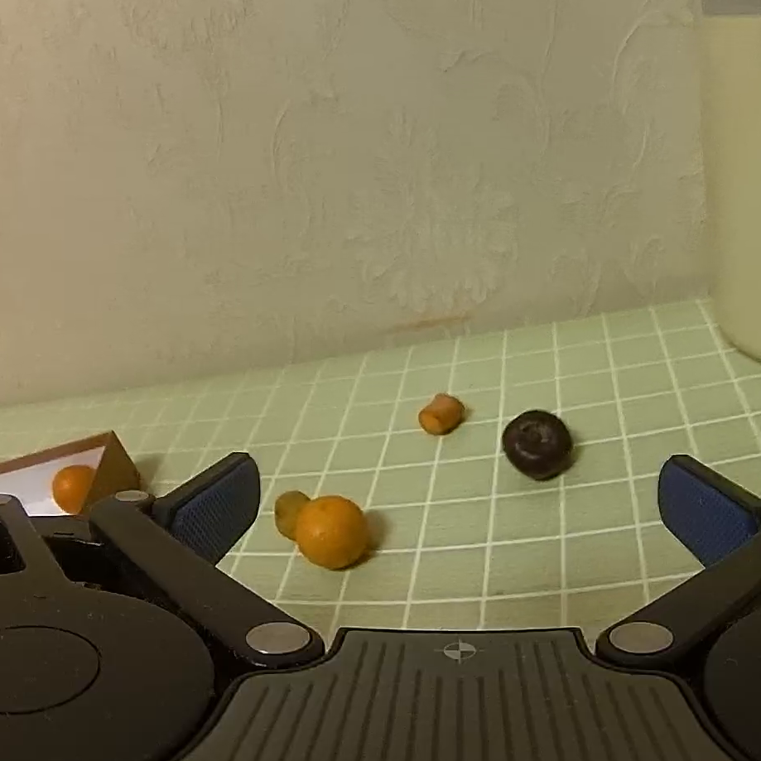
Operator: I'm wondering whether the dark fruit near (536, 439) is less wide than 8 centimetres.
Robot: Yes
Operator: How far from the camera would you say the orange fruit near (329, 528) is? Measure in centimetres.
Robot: About 29.8 centimetres.
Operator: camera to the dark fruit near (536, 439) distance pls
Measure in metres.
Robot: 0.331 metres from the camera.
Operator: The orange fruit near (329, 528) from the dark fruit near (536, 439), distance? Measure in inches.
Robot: It comes to 4.7 inches.
